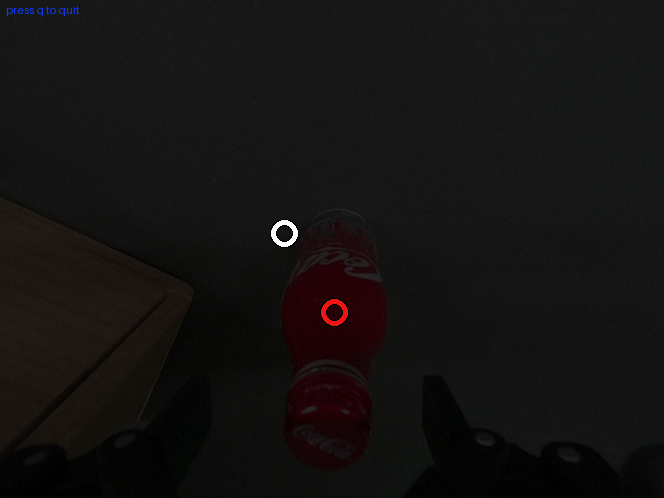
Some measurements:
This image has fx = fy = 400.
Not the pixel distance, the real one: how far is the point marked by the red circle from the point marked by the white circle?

13.9 cm

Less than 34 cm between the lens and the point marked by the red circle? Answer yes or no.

yes

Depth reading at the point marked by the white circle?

29.2 cm

